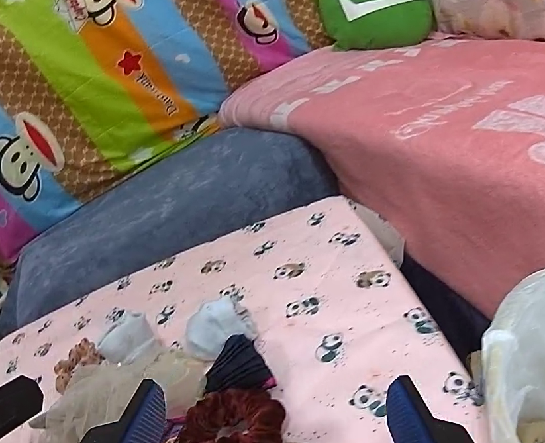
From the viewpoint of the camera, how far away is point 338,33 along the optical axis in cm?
122.3

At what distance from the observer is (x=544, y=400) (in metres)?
0.340

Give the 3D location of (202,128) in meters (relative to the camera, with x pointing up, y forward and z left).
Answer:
(0.278, 1.178, 0.204)

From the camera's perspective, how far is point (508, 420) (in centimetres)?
20.9

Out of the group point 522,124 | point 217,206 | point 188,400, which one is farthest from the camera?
point 217,206

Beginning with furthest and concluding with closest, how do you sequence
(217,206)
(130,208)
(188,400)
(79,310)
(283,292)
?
(130,208) > (217,206) > (79,310) > (283,292) > (188,400)

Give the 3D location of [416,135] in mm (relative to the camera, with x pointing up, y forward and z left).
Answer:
(128, 558, -204)

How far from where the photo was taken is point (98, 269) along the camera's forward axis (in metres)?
0.721

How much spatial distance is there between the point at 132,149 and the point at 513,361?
102.8 cm

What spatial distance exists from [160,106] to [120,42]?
0.711ft

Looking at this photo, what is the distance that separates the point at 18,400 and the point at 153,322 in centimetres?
33.6

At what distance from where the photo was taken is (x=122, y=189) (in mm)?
1052

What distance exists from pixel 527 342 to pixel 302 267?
0.254 metres

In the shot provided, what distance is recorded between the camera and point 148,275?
57.9cm

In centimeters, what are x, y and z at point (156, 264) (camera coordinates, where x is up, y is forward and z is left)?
(-6.2, 59.9, 17.4)

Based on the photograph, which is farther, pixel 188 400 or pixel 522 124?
pixel 522 124

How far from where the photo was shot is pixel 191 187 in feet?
2.841

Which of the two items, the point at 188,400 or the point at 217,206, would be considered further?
the point at 217,206

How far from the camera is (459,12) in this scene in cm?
102.6

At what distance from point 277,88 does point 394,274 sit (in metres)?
0.784

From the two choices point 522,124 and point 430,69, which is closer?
point 522,124

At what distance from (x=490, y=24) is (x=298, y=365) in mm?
1131

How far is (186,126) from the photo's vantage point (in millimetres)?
1148
